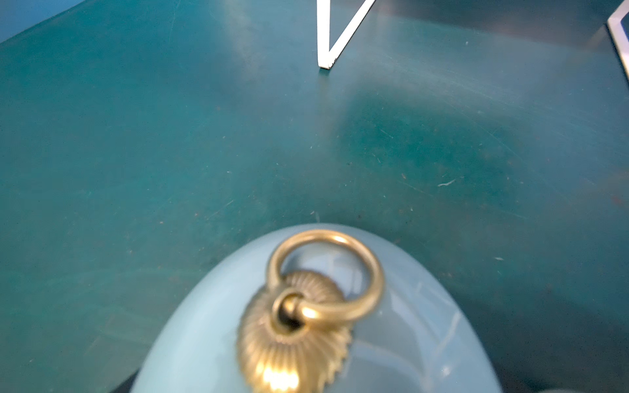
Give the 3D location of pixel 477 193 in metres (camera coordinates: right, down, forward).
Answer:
(0.122, 0.003, 0.164)

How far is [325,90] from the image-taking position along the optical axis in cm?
23.2

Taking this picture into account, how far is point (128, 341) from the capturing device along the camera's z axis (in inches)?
4.86

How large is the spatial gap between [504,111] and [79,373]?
356 mm

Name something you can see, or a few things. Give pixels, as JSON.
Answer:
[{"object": "brass ring", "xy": [316, 313]}]

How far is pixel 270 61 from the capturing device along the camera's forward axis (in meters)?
0.264

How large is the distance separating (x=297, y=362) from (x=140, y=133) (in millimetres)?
234

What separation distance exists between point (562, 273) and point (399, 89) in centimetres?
18.4

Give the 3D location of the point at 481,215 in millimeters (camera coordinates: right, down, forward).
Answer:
(119, 17, 155)

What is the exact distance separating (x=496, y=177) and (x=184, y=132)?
0.881 feet

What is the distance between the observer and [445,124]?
201 mm

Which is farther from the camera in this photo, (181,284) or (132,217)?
(132,217)

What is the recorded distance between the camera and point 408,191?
6.57 inches

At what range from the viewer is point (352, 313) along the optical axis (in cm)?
8.7

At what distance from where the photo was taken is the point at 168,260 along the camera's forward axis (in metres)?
0.146

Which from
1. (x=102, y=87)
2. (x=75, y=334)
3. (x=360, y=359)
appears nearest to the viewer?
(x=360, y=359)

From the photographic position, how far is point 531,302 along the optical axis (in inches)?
4.98

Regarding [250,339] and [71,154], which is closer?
[250,339]
